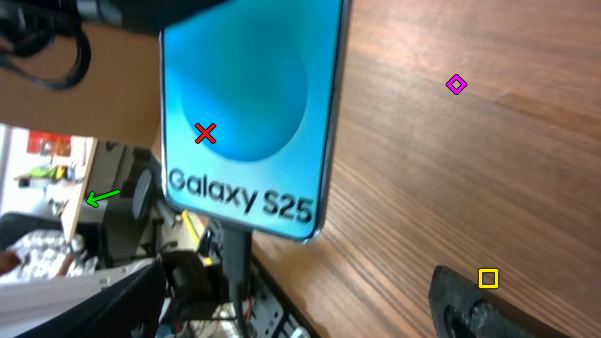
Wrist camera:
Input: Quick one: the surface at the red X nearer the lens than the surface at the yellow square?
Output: yes
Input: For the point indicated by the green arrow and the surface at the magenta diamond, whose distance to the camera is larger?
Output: the point indicated by the green arrow
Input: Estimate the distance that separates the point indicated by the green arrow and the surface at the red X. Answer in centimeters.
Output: 272.5 cm
